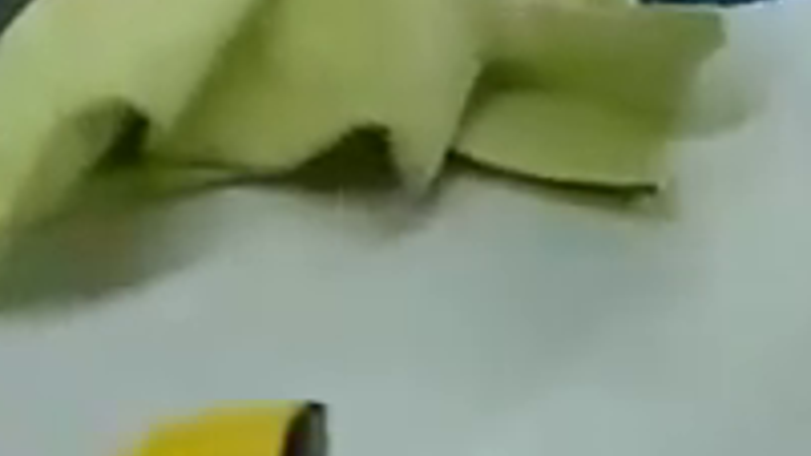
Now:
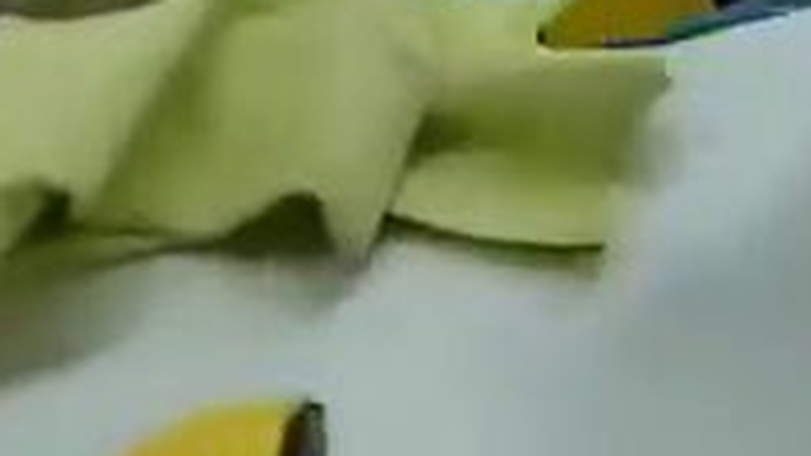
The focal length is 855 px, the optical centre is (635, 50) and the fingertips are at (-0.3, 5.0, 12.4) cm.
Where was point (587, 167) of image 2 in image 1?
[642, 115]
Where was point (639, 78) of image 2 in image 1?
[692, 35]
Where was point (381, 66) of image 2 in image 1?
[442, 16]
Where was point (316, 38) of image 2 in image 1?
out of view
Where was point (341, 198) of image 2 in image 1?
[407, 135]
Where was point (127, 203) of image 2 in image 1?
[198, 137]
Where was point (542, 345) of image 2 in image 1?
[595, 285]
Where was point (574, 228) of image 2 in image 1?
[631, 170]
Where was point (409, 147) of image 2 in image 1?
[471, 91]
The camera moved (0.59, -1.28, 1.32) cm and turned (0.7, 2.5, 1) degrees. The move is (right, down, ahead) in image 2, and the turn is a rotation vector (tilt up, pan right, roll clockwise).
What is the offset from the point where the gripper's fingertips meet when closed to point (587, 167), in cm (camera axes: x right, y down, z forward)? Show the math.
Same point in image 1: (642, 115)
Lens distortion: small
Corrected for the turn = (642, 115) rotated by (-0.7, -2.5, -1) degrees = (606, 126)
Shift in y = 126 − 167 = -41 px
Pixels from centre = 126 − 50 = 76 px
Depth = (focal length × move down − pixels from centre × move ahead) / shift = (855 × (-1.28) − 76 × 1.32) / (-41) = (-1094.4 − 100.32) / (-41) = -1194.72 / (-41) = 29.1 cm
Right of the camera = (x − centre x) × depth / focal length = (587 − 635) × 29.1 / 855 = -1.6 cm
Down from the camera = (y − centre y) × depth / focal length = (167 − 50) × 29.1 / 855 = 4.0 cm
Offset = (right, down, depth) − fingertips = (-1.6, 4.0, 29.1) − (-0.3, 5.0, 12.4) = (-1.3, -1.0, 16.7) cm
Would the fingertips close on that exact spot? no
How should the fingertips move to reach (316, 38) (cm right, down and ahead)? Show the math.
Same point in image 1: out of view, so can't triangulate
Estimated depth ≈ 28.2 cm
Right of the camera ≈ -11.1 cm
Down from the camera ≈ -0.4 cm
Offset = (right, down, depth) − fingertips = (-11.1, -0.4, 28.2) − (-0.3, 5.0, 12.4) = (-10.8, -5.4, 15.8) cm
Would the fingertips close on that exact spot? no
